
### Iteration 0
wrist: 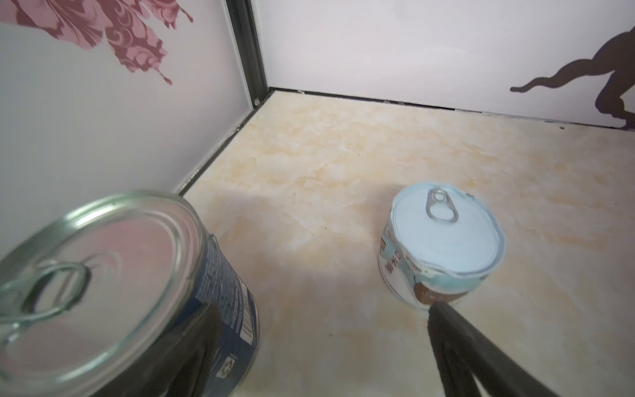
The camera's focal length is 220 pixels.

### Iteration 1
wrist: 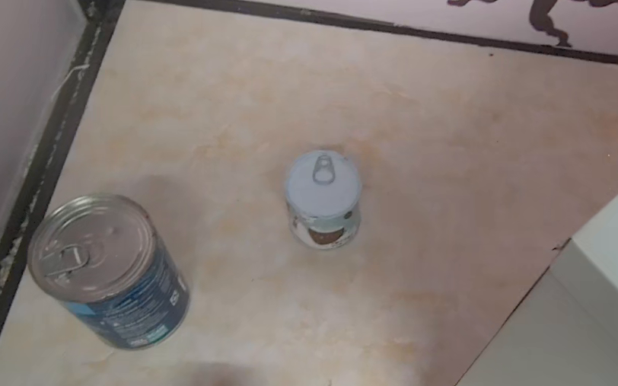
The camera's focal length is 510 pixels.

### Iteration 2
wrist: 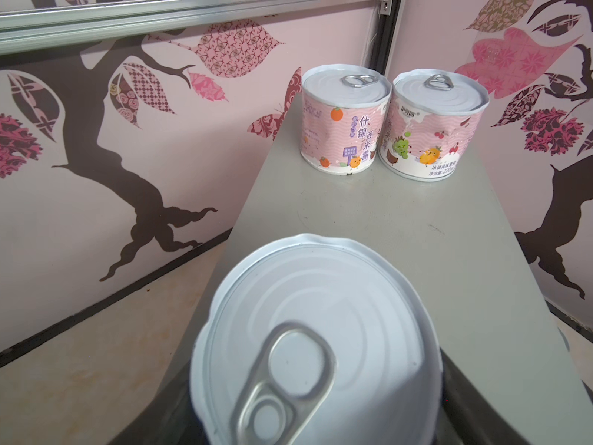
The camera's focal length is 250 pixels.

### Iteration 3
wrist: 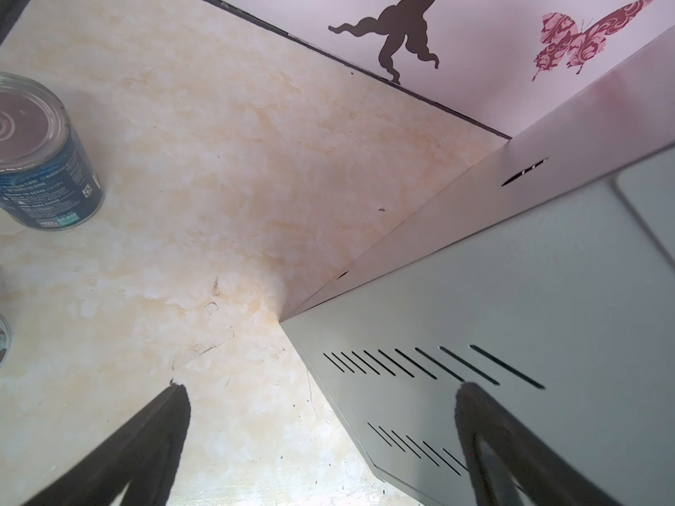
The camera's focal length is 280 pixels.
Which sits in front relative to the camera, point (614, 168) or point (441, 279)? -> Point (614, 168) is closer.
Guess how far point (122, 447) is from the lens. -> I'd say 0.065 meters.
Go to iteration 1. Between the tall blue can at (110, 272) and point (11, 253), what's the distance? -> Roughly 0.244 meters in a straight line.
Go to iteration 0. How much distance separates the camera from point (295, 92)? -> Close to 0.463 meters.
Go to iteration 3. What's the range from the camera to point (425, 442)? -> Point (425, 442) sits about 0.219 meters away.
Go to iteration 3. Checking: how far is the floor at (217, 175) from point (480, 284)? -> My estimate is 0.356 meters.
